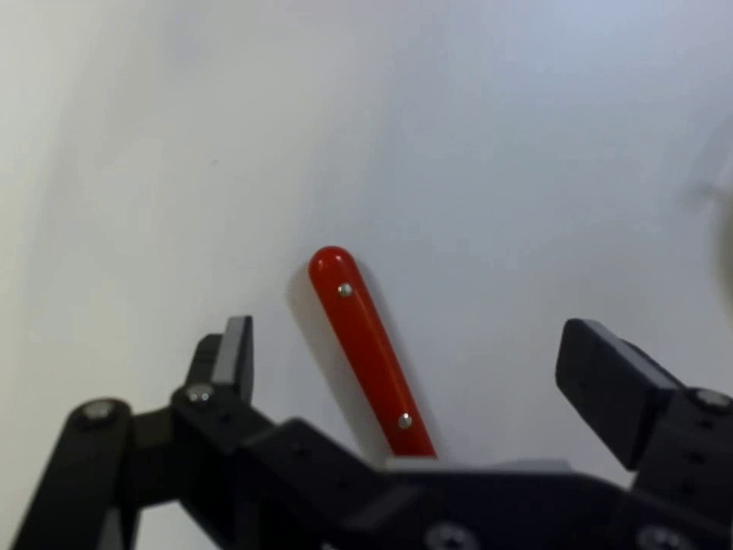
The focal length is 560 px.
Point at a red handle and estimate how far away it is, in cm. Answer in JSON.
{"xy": [333, 272], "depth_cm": 19.8}
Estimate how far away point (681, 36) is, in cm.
21.4
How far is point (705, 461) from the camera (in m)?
0.091
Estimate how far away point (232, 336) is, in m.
0.143
